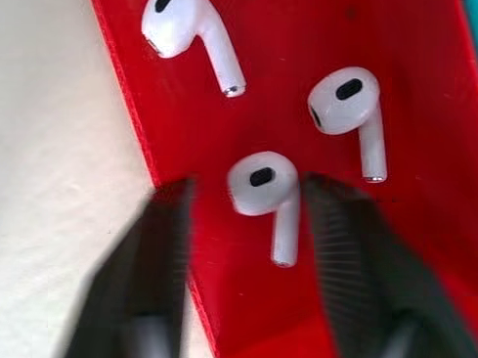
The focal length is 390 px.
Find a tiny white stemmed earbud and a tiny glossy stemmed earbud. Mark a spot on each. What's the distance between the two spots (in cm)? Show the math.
Tiny white stemmed earbud: at (343, 101), depth ≈ 10.7 cm
Tiny glossy stemmed earbud: at (262, 182), depth ≈ 11.0 cm
Difference across the image ≈ 3.2 cm
Depth difference = 11.0 - 10.7 = 0.3 cm
Straight-line distance = sqrt(difference across the image^2 + depth difference^2) = sqrt(3.2^2 + 0.3^2) = 3.2 cm
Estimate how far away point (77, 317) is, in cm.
6.4
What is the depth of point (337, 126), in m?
0.109
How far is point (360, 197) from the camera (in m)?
0.078
